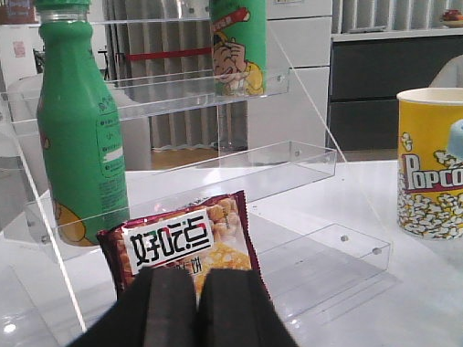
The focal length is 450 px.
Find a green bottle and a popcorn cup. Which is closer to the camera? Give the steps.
Green bottle: at (81, 137), depth ≈ 35.8 cm
Popcorn cup: at (441, 160), depth ≈ 53.8 cm
Compare the depths: 35.8 < 53.8
Closer: green bottle
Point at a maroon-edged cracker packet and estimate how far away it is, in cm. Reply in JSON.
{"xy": [182, 239], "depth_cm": 37.7}
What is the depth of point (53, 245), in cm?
35.6
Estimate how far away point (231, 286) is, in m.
0.102
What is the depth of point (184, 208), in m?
0.389
